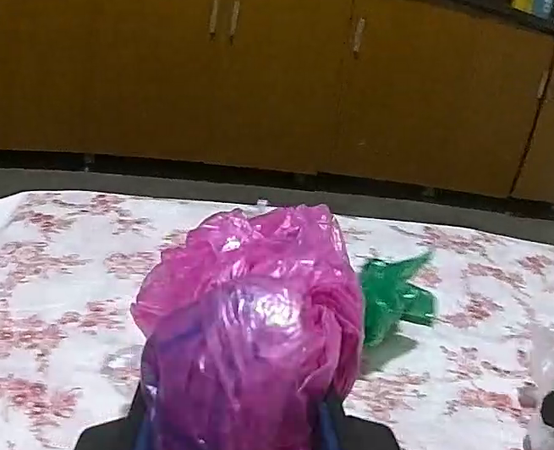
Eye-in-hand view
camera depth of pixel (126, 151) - 1.5 meters.
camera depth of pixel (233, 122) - 1.6 meters.
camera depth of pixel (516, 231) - 1.8 meters.
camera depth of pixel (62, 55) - 1.4 meters.
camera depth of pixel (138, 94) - 1.5 meters.
